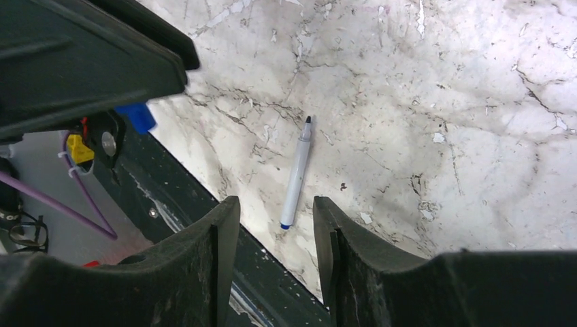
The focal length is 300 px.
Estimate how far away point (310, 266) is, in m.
0.227
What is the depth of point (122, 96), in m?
0.106
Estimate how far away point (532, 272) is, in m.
0.033
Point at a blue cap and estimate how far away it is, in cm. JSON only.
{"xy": [137, 112], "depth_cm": 12.2}
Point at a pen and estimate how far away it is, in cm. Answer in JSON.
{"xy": [301, 153], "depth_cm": 20.6}
